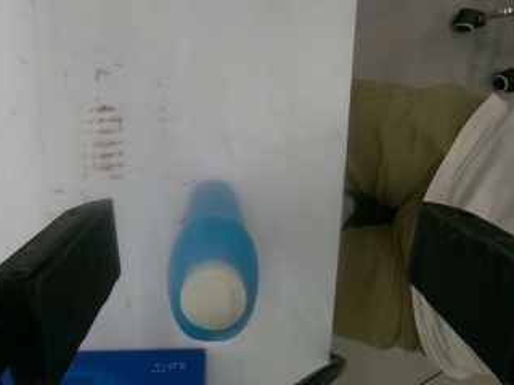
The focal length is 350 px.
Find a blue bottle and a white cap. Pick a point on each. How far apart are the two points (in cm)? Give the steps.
Blue bottle: at (212, 260), depth: about 17.7 cm
White cap: at (212, 292), depth: about 16.2 cm
Difference across the image: about 1.2 cm
Depth difference = 17.7 - 16.2 = 1.5 cm
Straight-line distance = sqrt(difference across the image^2 + depth difference^2) = sqrt(1.2^2 + 1.5^2) = 1.9 cm
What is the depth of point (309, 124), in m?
0.345
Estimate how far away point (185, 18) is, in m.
0.316
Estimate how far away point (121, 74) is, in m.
0.329
